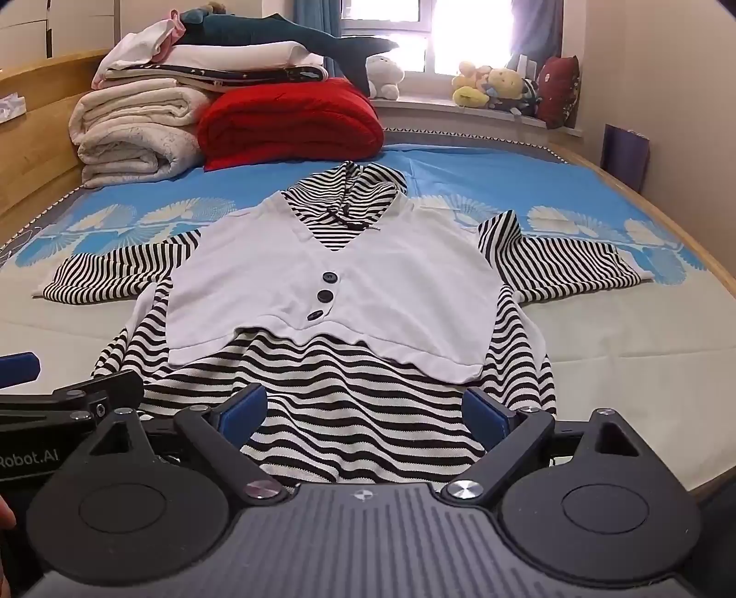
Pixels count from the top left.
[INFO] depth to the spot at (270, 280) (inches): 18.8
[INFO] the spot at (332, 448) depth (inches): 10.2
[INFO] the spot at (216, 158) behind the spot at (133, 442) (depth) (inches): 34.7
[INFO] relative depth the spot at (379, 231) wrt the spot at (567, 339) (inches): 9.1
[INFO] spatial distance the spot at (216, 158) to the spot at (537, 259) (inches): 37.8
[INFO] distance between the spot at (133, 442) and the spot at (270, 280) (inches): 16.9
